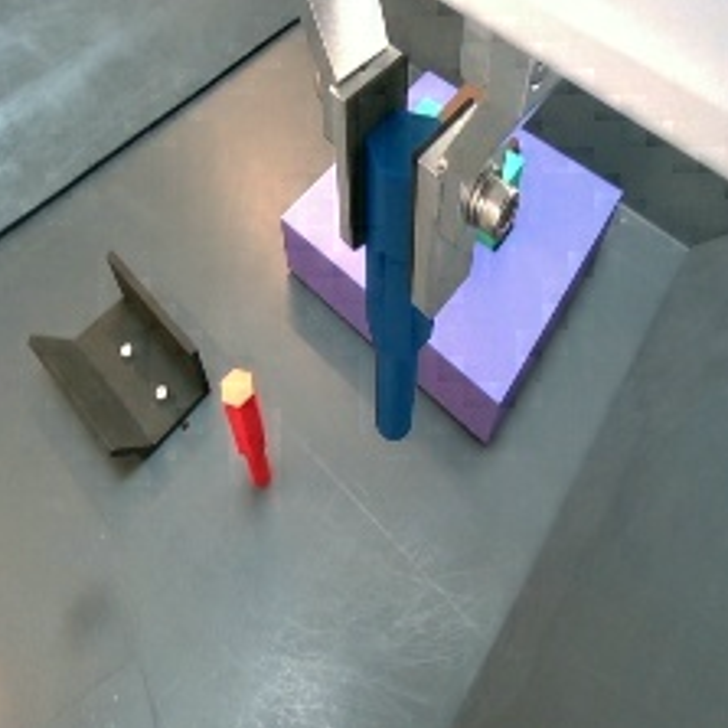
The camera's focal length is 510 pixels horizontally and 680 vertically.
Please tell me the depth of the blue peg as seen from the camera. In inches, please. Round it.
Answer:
around 6 inches
